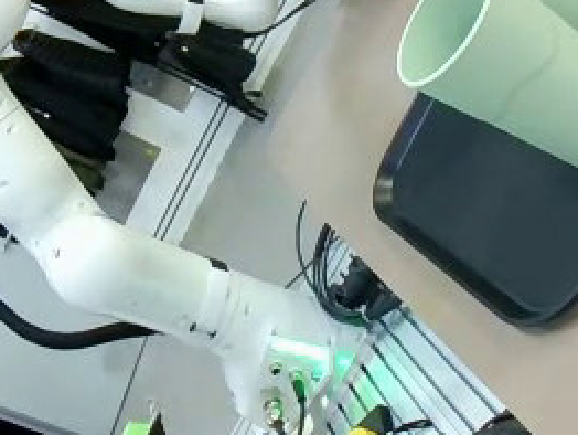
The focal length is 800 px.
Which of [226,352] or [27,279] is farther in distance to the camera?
[27,279]

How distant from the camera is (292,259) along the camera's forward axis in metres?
3.180

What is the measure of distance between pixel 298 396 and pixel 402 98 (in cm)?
39.6

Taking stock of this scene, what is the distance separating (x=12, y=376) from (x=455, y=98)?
14.704ft

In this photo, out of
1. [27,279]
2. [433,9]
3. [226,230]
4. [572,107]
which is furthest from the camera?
[27,279]

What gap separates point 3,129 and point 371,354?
20.15 inches

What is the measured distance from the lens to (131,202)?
4.463 meters

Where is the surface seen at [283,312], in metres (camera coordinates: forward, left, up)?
(1.012, 0.008, -0.120)

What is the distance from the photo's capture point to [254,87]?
4.398 m

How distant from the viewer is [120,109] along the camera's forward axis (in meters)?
4.012

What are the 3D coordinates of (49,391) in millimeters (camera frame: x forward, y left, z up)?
(4531, 1426, -1020)

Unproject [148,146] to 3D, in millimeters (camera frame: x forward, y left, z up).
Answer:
(4400, 782, 388)

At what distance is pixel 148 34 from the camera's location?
13.065 feet

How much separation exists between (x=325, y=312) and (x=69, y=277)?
0.330 meters

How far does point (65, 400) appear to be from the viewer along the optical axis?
15.011ft

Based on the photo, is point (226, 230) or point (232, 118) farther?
point (232, 118)

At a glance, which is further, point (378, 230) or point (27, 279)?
point (27, 279)

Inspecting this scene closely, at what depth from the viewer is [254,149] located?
412.9cm

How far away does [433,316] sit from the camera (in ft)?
2.038

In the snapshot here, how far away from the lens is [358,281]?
1.002 m

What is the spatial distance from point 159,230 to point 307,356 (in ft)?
11.932

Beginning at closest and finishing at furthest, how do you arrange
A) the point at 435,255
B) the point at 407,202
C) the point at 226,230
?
1. the point at 435,255
2. the point at 407,202
3. the point at 226,230

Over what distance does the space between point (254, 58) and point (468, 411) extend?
362.3 centimetres
